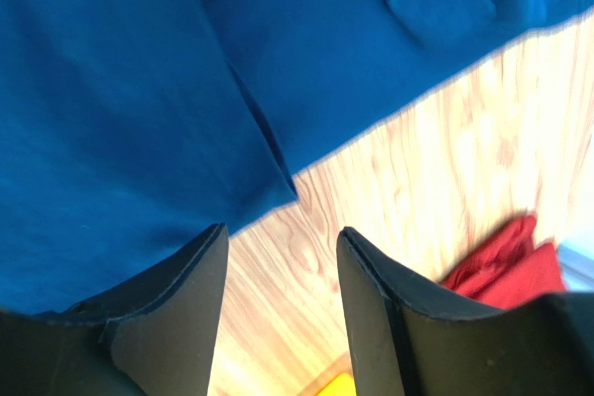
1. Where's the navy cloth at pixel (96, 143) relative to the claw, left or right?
Left
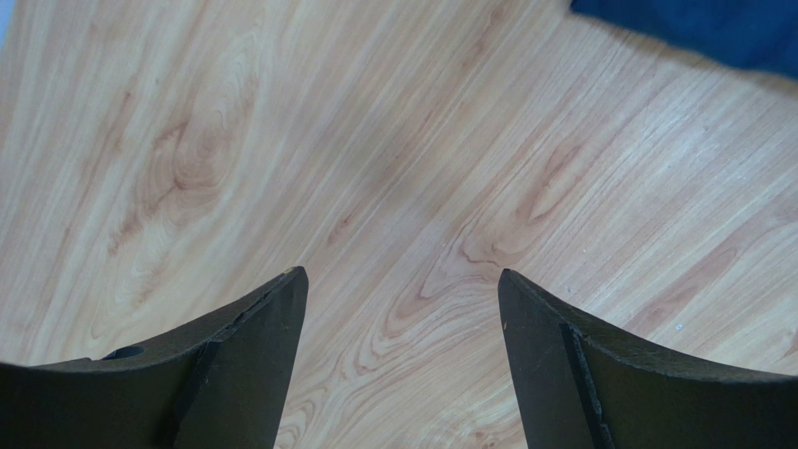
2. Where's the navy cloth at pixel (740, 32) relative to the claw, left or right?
Right
